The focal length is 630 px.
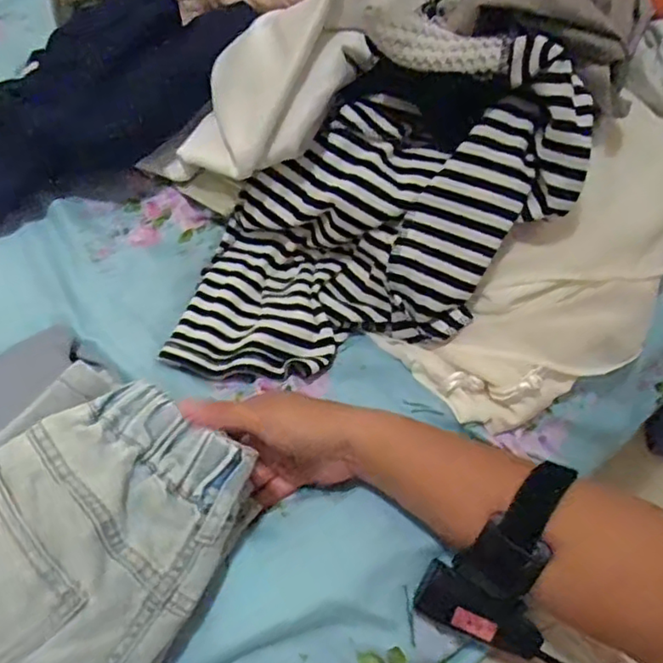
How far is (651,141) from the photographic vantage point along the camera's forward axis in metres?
0.50

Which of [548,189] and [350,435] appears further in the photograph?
[548,189]

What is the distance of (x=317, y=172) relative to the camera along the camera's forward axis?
19.50 inches

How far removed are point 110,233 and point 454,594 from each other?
0.40 m

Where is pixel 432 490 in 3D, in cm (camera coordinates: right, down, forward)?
(5.8, 9.2, 36.4)

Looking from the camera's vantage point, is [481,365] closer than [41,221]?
Yes

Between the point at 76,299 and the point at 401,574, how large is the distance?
0.33 metres

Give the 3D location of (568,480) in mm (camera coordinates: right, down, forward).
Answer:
(134, 84, 356)

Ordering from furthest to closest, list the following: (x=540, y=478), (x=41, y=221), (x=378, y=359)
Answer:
(x=41, y=221) > (x=378, y=359) > (x=540, y=478)

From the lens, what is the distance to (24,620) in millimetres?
322

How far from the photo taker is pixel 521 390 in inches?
17.26

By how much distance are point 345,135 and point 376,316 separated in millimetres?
141

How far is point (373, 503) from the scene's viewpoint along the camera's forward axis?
0.40m

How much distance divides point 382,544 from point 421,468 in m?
0.06

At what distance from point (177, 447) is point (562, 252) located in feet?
0.98

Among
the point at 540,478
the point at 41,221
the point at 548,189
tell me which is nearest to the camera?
the point at 540,478

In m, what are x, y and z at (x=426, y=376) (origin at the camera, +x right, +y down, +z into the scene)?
(0.069, 0.033, 0.461)

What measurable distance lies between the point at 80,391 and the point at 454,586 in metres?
0.27

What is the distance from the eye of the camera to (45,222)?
55.1cm

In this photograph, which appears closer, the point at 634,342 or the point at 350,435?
the point at 350,435

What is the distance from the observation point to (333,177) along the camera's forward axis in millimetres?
489

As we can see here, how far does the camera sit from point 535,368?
45.0 centimetres

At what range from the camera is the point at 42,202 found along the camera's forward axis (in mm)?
569
